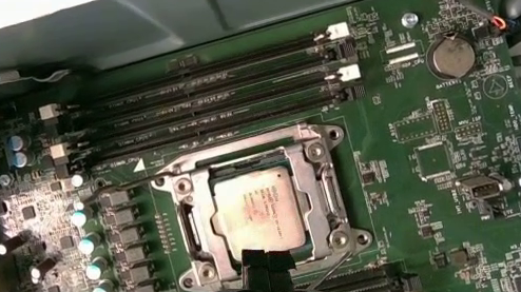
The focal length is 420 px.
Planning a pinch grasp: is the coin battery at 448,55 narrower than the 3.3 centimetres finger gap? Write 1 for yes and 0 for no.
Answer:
1
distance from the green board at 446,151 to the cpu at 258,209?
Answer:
The distance is about 10.0 centimetres.
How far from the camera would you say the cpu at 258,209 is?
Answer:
That's 20.9 centimetres.
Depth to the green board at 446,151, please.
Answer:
It's about 21.1 centimetres away.
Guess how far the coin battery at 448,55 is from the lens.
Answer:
It's roughly 20.5 centimetres from the lens.
